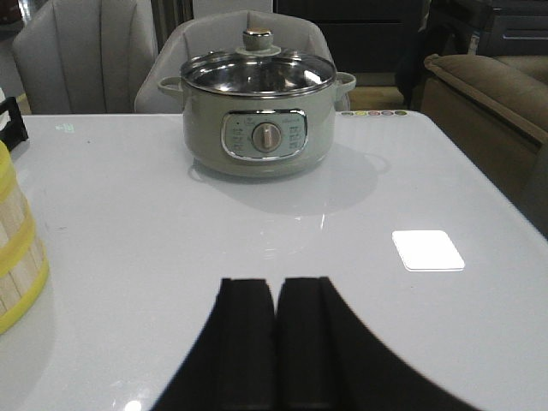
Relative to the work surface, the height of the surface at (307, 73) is 15 cm.
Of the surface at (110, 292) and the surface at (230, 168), the surface at (230, 168) is higher.
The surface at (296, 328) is 25 cm above the work surface.
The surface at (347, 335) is 25 cm above the work surface.
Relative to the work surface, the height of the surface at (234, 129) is 10 cm.
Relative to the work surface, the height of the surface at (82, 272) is 0 cm.
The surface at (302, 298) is 24 cm above the work surface.
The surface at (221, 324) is 25 cm above the work surface.
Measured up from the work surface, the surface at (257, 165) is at 4 cm.
